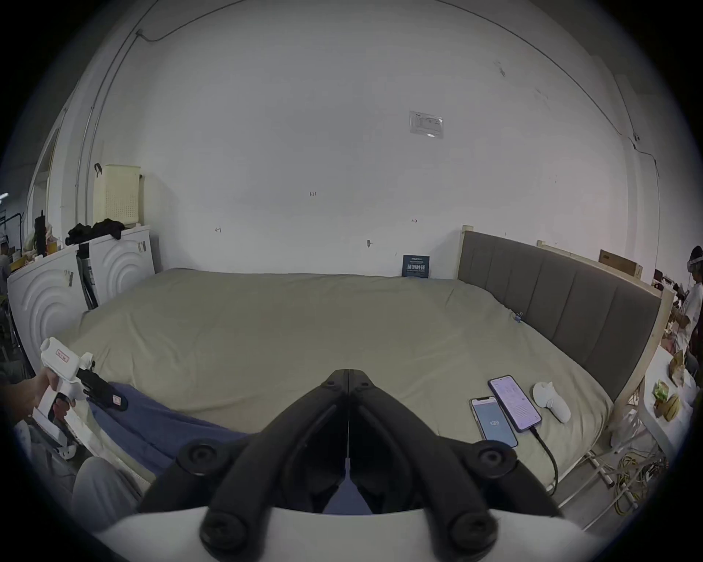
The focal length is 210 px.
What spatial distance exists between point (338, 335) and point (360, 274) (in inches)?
28.40

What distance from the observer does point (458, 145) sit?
3.407ft

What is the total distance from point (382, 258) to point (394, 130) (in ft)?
2.619

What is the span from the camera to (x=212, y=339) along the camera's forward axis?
0.504 m

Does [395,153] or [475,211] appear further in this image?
[475,211]

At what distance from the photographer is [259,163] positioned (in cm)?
104.4

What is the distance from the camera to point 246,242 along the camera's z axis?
1.187m

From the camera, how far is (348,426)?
83 millimetres

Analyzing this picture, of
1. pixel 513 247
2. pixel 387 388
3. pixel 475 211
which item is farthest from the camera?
pixel 475 211

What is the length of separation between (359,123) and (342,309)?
1.060 m

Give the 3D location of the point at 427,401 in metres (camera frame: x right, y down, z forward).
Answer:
(0.159, 0.252, 0.373)

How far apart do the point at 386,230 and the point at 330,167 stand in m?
0.496

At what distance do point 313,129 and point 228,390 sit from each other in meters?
1.296

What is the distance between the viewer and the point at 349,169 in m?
1.086

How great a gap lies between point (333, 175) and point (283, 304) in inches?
31.02

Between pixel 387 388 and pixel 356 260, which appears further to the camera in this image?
pixel 356 260

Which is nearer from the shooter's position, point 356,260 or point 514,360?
point 514,360

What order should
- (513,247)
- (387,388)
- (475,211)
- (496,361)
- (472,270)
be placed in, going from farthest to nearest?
(475,211) → (472,270) → (513,247) → (496,361) → (387,388)

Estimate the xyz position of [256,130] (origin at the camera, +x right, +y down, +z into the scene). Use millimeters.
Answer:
(-586, -929, 971)

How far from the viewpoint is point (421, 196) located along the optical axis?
114.6cm

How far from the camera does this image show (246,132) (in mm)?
969

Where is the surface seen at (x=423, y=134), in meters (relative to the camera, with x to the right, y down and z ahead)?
(0.438, -0.903, 1.019)

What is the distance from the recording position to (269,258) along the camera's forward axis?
122.8cm
